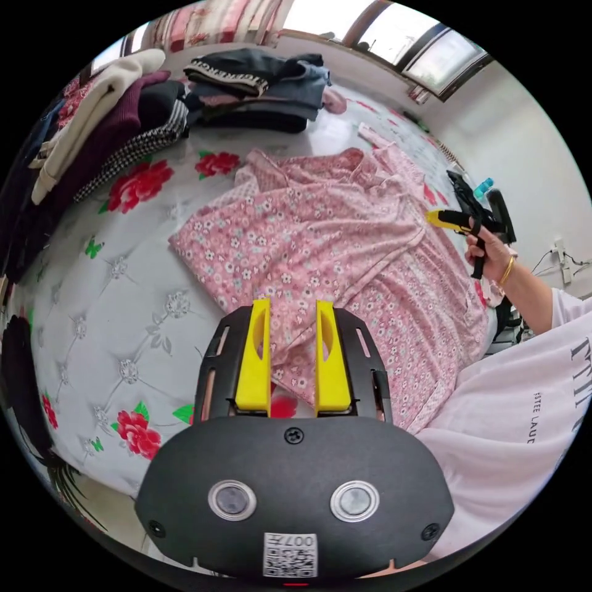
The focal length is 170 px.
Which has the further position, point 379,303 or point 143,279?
point 379,303

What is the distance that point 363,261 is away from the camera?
9.71 inches

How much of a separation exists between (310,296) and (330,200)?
0.529ft

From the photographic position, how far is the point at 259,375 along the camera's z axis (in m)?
0.071

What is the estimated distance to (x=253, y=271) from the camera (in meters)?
0.193

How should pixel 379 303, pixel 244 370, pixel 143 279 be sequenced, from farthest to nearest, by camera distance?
pixel 379 303, pixel 143 279, pixel 244 370

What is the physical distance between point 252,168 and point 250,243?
0.140 meters

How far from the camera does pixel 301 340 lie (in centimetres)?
20.0

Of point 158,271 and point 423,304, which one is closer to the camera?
point 158,271

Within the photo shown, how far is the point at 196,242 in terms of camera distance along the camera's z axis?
0.609 ft

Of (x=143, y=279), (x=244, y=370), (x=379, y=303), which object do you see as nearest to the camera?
(x=244, y=370)

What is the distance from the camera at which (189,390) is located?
0.561ft

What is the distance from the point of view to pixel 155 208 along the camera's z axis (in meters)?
0.196

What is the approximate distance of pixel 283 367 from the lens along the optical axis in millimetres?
195

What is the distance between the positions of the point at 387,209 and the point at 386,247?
0.332 feet

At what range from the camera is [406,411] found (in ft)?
0.755

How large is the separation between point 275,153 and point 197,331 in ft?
1.173

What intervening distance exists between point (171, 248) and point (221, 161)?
0.643ft

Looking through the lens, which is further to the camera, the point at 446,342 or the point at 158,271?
the point at 446,342

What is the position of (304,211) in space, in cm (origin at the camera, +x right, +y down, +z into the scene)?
(1.0, -13.1, 23.3)

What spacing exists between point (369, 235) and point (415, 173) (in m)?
0.500

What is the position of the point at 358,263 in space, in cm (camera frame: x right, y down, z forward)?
(8.9, -5.8, 24.4)

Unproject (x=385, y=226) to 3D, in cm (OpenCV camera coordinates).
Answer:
(16.0, -14.0, 27.8)
